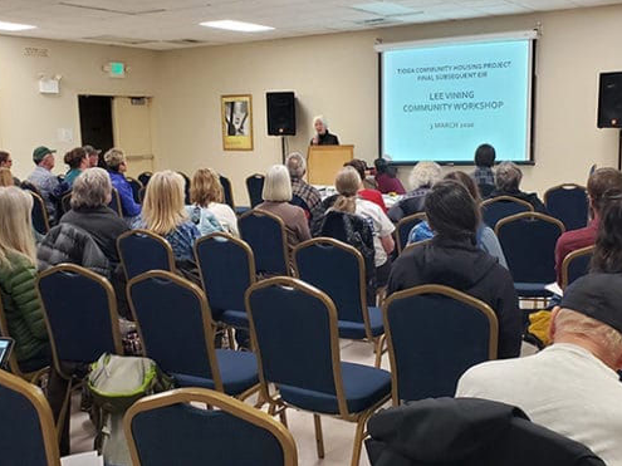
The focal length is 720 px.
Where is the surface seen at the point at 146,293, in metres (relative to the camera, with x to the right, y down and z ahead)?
(-0.68, 0.25, 2.97)

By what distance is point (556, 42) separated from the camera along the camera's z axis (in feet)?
31.6

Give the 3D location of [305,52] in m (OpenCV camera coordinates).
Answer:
(-0.08, -3.02, 11.95)

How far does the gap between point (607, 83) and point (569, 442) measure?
8.50m

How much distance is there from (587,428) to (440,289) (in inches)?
46.4

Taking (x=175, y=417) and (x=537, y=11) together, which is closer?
(x=175, y=417)

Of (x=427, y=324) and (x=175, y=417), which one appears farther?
(x=427, y=324)

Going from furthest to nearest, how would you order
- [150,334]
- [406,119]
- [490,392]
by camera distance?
[406,119]
[150,334]
[490,392]

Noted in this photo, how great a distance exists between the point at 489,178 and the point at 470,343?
495 centimetres

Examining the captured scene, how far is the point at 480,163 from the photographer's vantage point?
7268mm

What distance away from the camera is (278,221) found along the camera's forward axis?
474cm

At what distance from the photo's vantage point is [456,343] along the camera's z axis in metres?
2.60

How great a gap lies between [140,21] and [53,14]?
1200 mm

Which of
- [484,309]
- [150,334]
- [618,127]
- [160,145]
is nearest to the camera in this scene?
[484,309]

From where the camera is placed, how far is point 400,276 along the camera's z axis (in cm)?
302

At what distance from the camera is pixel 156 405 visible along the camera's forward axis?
5.36ft

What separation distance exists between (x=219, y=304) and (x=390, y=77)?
25.3ft

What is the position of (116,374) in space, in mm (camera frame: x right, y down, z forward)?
(-776, 566, 2856)

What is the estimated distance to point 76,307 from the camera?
10.2 ft

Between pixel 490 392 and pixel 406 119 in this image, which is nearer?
pixel 490 392

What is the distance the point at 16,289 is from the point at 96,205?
3.73ft

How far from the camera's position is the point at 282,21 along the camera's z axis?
10159 millimetres

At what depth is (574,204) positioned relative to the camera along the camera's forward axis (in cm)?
648
